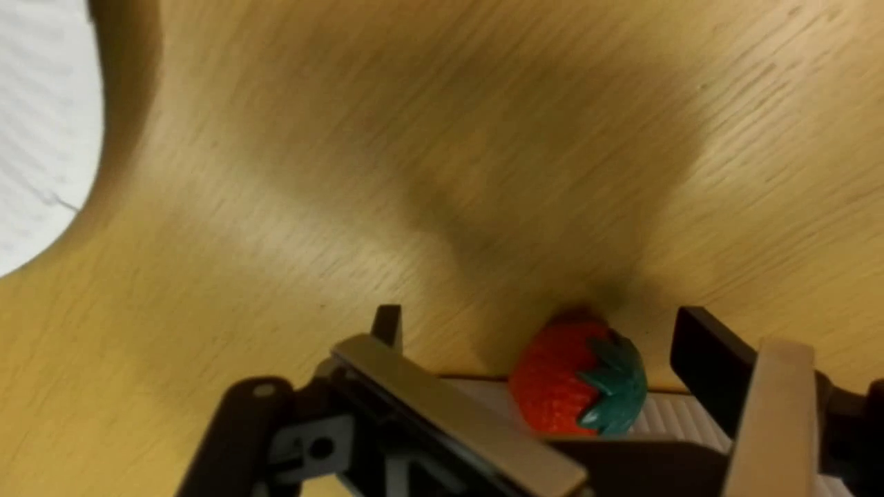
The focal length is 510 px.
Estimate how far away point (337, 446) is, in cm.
11.1
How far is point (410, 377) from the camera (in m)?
0.10
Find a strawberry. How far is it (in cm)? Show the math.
Location: (578, 384)
Opposite edges: (510, 376), (644, 376)
Apparent size = 644 − 510 = 134 px
Real size ≈ 4.5 cm
Distance from the camera = focal length × real size ÷ apparent size = 510 × 4.5 ÷ 134 = 17.1 cm
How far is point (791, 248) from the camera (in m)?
0.17
